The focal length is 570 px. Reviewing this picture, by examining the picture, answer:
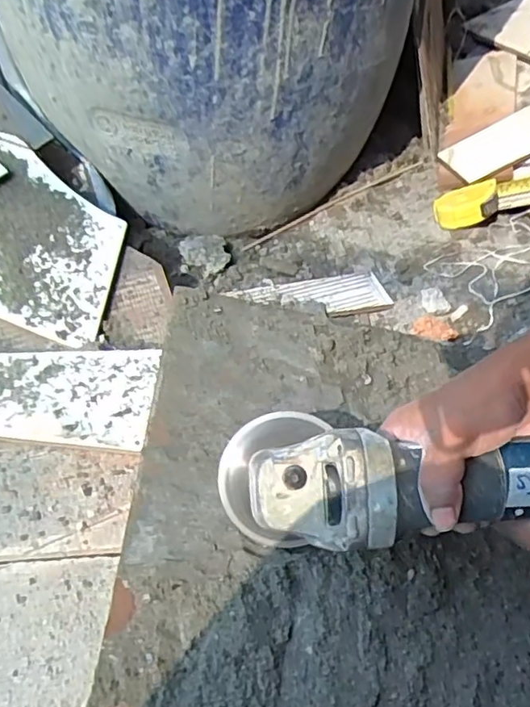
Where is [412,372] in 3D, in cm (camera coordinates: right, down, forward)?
(14.7, 2.1, 55.9)

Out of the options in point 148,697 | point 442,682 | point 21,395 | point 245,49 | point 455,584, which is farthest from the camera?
point 245,49

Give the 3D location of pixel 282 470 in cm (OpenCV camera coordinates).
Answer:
(1.2, 7.2, 34.1)

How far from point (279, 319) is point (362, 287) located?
0.182m

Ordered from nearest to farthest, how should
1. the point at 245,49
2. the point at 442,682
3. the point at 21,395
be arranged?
the point at 442,682 → the point at 21,395 → the point at 245,49

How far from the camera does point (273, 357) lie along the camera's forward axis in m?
0.541

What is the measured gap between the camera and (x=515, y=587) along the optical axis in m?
0.419

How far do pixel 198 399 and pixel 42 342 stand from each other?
22.4 cm

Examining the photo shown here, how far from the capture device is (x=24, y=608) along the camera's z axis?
0.416 m

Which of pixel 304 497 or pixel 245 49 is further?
pixel 245 49

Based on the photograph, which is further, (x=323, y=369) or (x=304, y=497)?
(x=323, y=369)

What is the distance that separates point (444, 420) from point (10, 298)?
0.475m

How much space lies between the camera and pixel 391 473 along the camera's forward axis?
321mm

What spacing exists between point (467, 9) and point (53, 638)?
1161 millimetres

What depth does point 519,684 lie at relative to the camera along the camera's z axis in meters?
0.373

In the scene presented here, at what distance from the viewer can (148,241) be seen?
2.558 ft

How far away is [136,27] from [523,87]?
0.624m

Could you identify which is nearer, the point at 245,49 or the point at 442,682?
the point at 442,682

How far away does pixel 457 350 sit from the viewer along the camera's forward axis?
0.600 metres

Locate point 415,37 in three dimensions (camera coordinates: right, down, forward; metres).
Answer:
(0.189, -0.384, 0.746)

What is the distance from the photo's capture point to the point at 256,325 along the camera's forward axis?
56.2 centimetres

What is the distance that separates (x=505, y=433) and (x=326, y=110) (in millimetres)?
463

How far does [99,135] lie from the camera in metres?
0.682
